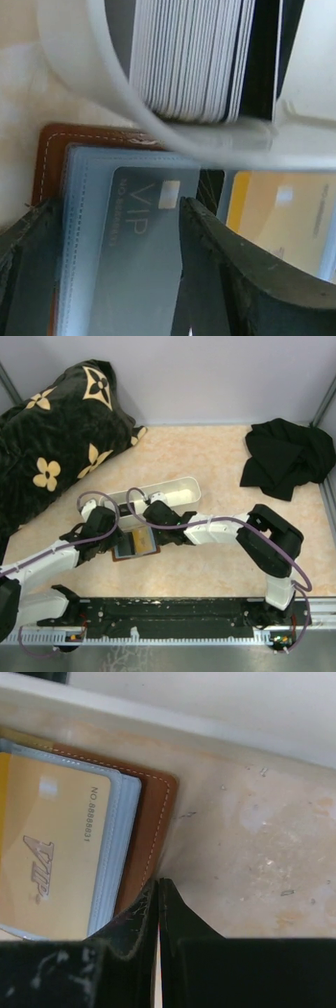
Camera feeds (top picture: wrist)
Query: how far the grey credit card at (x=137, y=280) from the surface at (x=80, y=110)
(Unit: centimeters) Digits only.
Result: 7
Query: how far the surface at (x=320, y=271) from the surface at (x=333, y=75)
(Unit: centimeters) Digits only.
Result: 9
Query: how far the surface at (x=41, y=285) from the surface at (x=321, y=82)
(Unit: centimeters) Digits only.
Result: 15
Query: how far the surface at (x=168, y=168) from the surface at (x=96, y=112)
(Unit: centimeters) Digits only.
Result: 3
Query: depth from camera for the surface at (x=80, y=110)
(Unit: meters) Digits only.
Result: 0.15
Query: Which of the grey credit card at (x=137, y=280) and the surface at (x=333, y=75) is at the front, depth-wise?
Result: grey credit card at (x=137, y=280)
